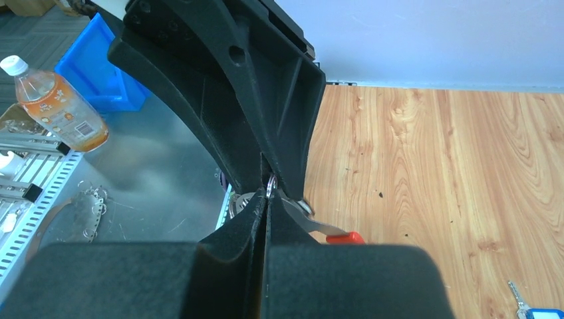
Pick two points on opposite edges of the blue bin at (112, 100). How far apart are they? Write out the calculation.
True span ≈ 19.4 cm
Opposite edges: (75, 41), (142, 104)
Span in the image = √((142 − 75)² + (104 − 41)²) = 92 px
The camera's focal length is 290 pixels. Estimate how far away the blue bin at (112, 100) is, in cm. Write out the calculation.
Distance = focal length × true span ÷ span in the image = 290 × 19.4 ÷ 92 = 61.2 cm
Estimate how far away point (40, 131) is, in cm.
64.6
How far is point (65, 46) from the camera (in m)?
2.365
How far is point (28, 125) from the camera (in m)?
0.675
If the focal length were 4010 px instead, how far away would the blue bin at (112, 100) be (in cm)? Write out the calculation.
Distance = focal length × true span ÷ span in the image = 4010 × 19.4 ÷ 92 = 845.6 cm
